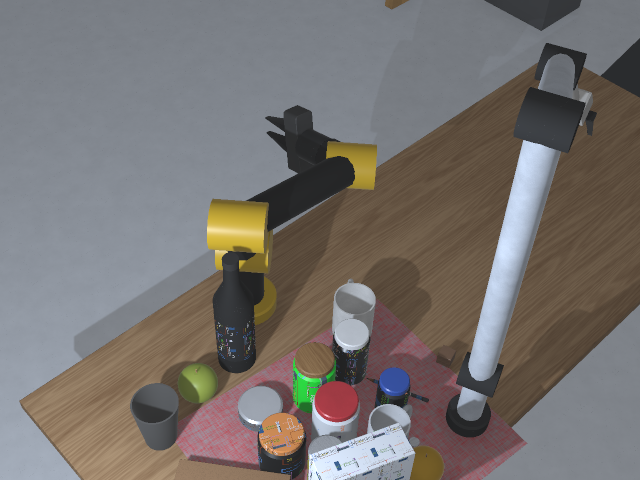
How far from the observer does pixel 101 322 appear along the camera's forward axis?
2629 mm

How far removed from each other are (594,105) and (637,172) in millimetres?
266

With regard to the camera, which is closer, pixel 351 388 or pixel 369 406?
pixel 351 388

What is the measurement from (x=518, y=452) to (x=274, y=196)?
1.17m

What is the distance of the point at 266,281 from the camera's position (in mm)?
1850

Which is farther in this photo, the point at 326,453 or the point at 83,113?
the point at 83,113

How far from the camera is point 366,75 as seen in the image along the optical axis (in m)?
3.50

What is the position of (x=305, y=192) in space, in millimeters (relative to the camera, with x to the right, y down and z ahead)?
(-28, -91, 1676)

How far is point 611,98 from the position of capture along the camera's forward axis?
2.37 meters

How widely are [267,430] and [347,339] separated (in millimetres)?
230

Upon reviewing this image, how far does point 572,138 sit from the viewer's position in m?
1.02

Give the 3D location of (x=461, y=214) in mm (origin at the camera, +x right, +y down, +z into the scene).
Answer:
(332, -60, 2051)

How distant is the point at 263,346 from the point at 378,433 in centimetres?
43.6

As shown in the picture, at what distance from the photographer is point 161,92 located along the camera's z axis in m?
3.38

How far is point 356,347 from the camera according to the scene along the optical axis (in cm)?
162.7

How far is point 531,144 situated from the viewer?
106.3cm

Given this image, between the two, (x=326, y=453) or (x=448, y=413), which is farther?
(x=448, y=413)
